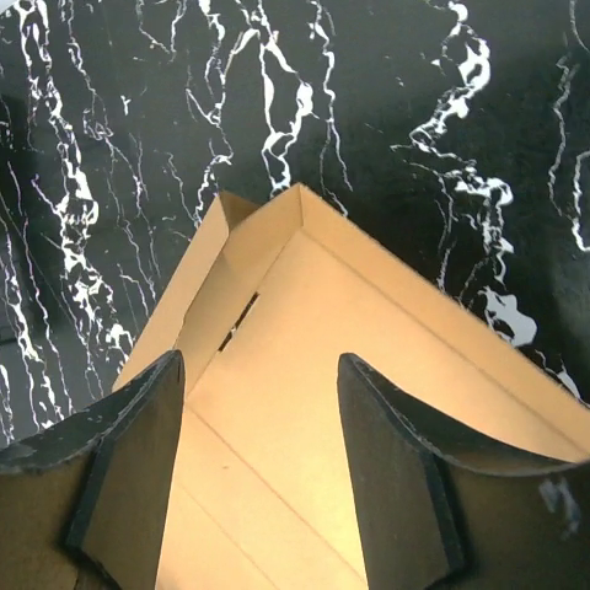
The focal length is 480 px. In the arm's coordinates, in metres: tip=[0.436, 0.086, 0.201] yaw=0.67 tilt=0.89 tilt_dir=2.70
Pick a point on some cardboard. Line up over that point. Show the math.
Cardboard: at (262, 516)
Going straight down, the gripper lands at: (398, 305)
Gap right in the picture ≈ -0.108 m
Gap up in the picture ≈ -0.180 m
Picture right, in the arm's axes = (cos(yaw), sin(yaw)) = (cos(0.67), sin(0.67)) = (0.784, 0.621)
Picture up, in the arm's axes = (-sin(yaw), cos(yaw)) = (-0.621, 0.784)
Move = gap right · picture right + gap up · picture up = -0.108 · (0.784, 0.621) + (-0.180) · (-0.621, 0.784) = (0.027, -0.208) m
New position = tip + move = (0.436, 0.086) + (0.027, -0.208) = (0.463, -0.122) m
Distance to move = √(0.027² + (-0.208)²) = 0.210 m
Lined up before moving (within 0.02 m)? 0.210 ≥ 0.02, so no
